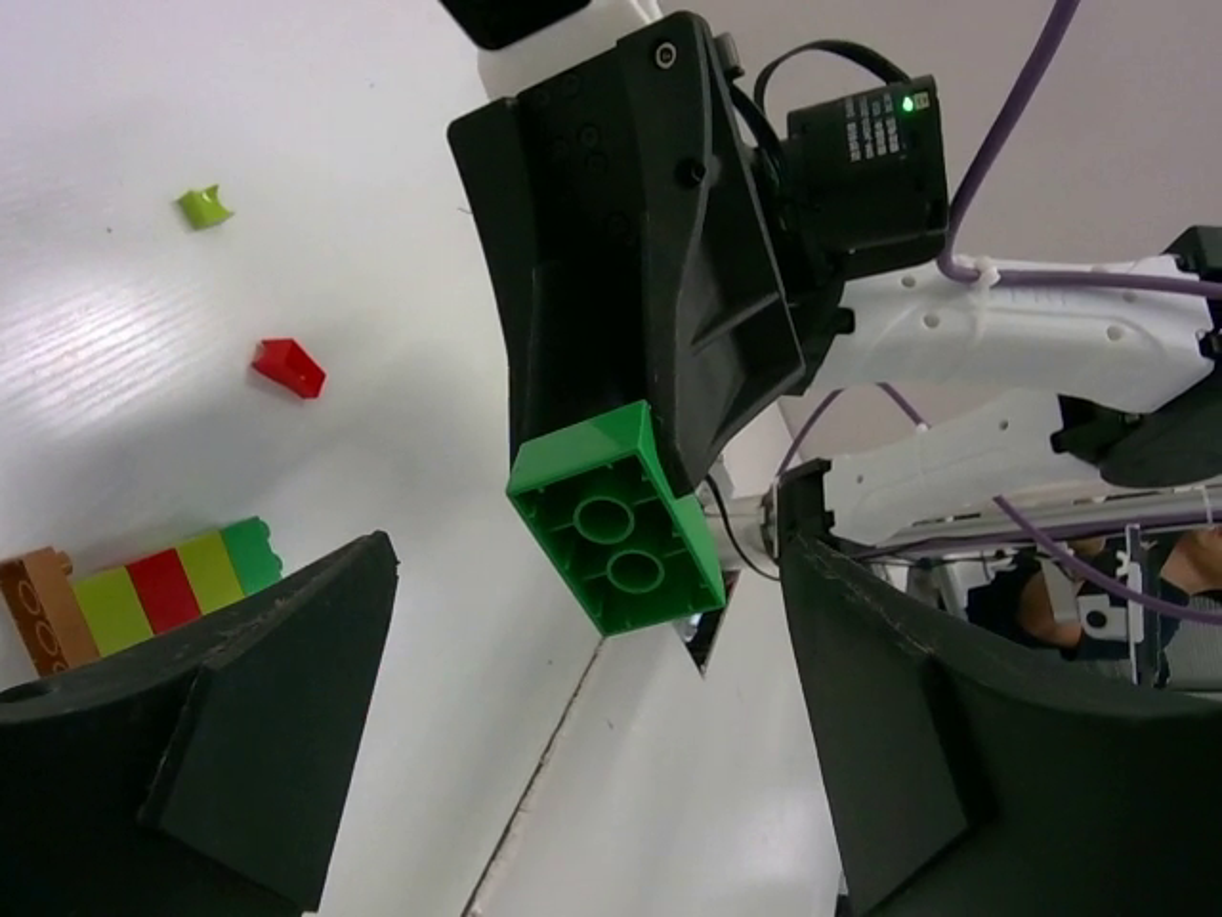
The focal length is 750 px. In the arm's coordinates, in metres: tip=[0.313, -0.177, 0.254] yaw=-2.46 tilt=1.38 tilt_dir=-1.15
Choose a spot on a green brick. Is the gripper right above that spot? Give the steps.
Green brick: at (107, 600)
Going straight down, the gripper lands at: (86, 653)
Error right in the picture ≈ -0.007 m, after correcting for the viewing angle (in raw pixels, the point is right of the landing spot)
Error up in the picture ≈ 0.016 m
Picture right, in the arm's axes = (cos(yaw), sin(yaw)) = (cos(-2.46), sin(-2.46)) = (-0.777, -0.630)
Picture up, in the arm's axes = (-sin(yaw), cos(yaw)) = (0.630, -0.777)
Move = error right · picture right + error up · picture up = -0.007 · (-0.777, -0.630) + 0.016 · (0.630, -0.777) = (0.016, -0.008) m
Goal = tip + move = (0.313, -0.177) + (0.016, -0.008) = (0.329, -0.185) m
Length of the move = √(0.016² + (-0.008)²) = 0.018 m
Lined up (within 0.02 m)? 0.018 < 0.02, so yes
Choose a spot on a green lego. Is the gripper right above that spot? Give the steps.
Green lego: at (631, 545)
Going straight down, the gripper lands at: (86, 653)
Error right in the picture ≈ 0.019 m
Error up in the picture ≈ 0.005 m
Picture right, in the arm's axes = (cos(yaw), sin(yaw)) = (cos(-2.46), sin(-2.46)) = (-0.777, -0.630)
Picture up, in the arm's axes = (-sin(yaw), cos(yaw)) = (0.630, -0.777)
Move = error right · picture right + error up · picture up = 0.019 · (-0.777, -0.630) + 0.005 · (0.630, -0.777) = (-0.012, -0.016) m
Goal = tip + move = (0.313, -0.177) + (-0.012, -0.016) = (0.301, -0.193) m
Length of the move = √((-0.012)² + (-0.016)²) = 0.02000 m
Lined up (within 0.02 m)? 0.02000 ≥ 0.02, so no
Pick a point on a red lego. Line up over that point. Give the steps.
Red lego: at (281, 358)
Going straight down, the gripper lands at: (86, 653)
Error right in the picture ≈ 0.047 m
Error up in the picture ≈ 0.145 m
Picture right, in the arm's axes = (cos(yaw), sin(yaw)) = (cos(-2.46), sin(-2.46)) = (-0.777, -0.630)
Picture up, in the arm's axes = (-sin(yaw), cos(yaw)) = (0.630, -0.777)
Move = error right · picture right + error up · picture up = 0.047 · (-0.777, -0.630) + 0.145 · (0.630, -0.777) = (0.055, -0.142) m
Goal = tip + move = (0.313, -0.177) + (0.055, -0.142) = (0.368, -0.319) m
Length of the move = √(0.055² + (-0.142)²) = 0.152 m
Already lined up (within 0.02 m)? 0.152 ≥ 0.02, so no
